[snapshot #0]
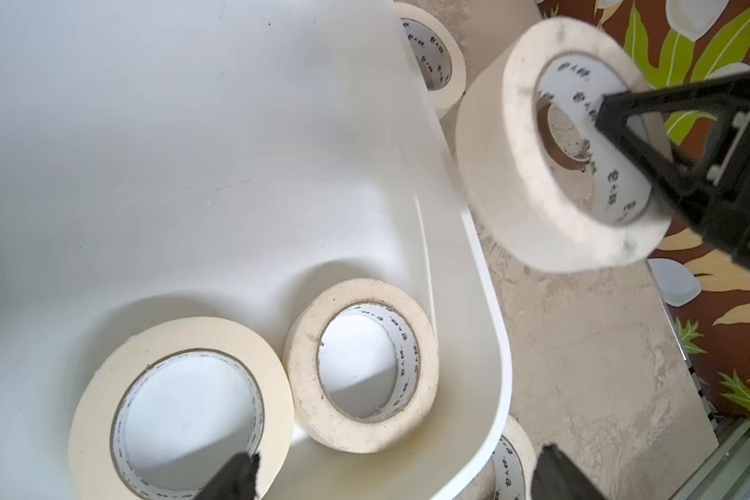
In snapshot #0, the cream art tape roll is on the right.
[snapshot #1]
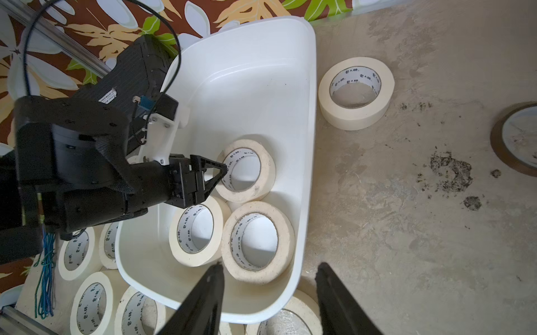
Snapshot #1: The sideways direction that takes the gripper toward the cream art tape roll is left.
